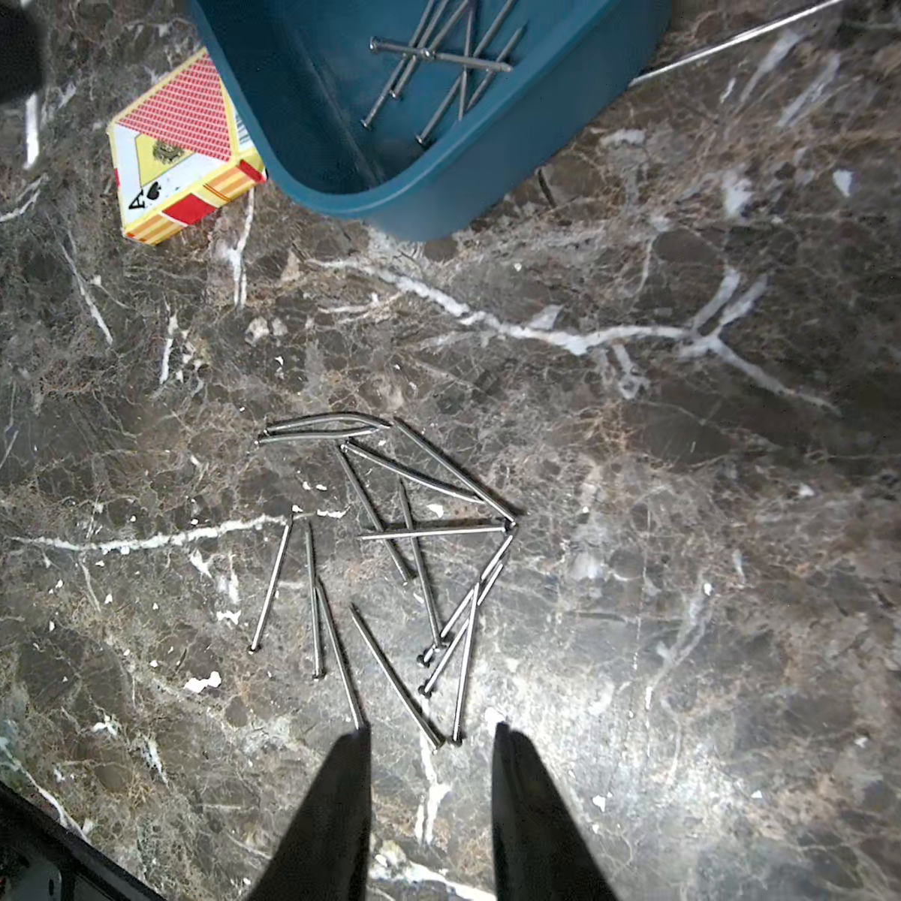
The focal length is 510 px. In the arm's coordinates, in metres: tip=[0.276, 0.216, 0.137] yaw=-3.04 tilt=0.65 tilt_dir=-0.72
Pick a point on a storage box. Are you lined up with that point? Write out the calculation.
Storage box: at (188, 164)
Where the gripper would land if lowered vertically: (569, 597)
Error right in the image ~ -0.193 m
Error up in the image ~ 0.197 m
Image right, in the arm's axes = (cos(yaw), sin(yaw)) = (cos(-3.04), sin(-3.04)) = (-0.995, -0.101)
Image up, in the arm's axes = (-sin(yaw), cos(yaw)) = (0.101, -0.995)
Move = error right * image right + error up * image up = -0.193 * (-0.995, -0.101) + 0.197 * (0.101, -0.995) = (0.212, -0.177) m
New position = tip + move = (0.276, 0.216) + (0.212, -0.177) = (0.488, 0.039) m
Distance to move = sqrt(0.212**2 + (-0.177)**2) = 0.276 m
Lined up (within 0.02 m)? 0.276 >= 0.02, so no
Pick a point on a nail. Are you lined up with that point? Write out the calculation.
Nail: at (254, 649)
Where the gripper would land if lowered vertically: (569, 597)
Error right in the image ~ -0.170 m
Error up in the image ~ -0.047 m
Image right, in the arm's axes = (cos(yaw), sin(yaw)) = (cos(-3.04), sin(-3.04)) = (-0.995, -0.101)
Image up, in the arm's axes = (-sin(yaw), cos(yaw)) = (0.101, -0.995)
Move = error right * image right + error up * image up = -0.170 * (-0.995, -0.101) + (-0.047) * (0.101, -0.995) = (0.164, 0.064) m
New position = tip + move = (0.276, 0.216) + (0.164, 0.064) = (0.440, 0.280) m
Distance to move = sqrt(0.164**2 + 0.064**2) = 0.176 m
Lined up (within 0.02 m)? 0.176 >= 0.02, so no
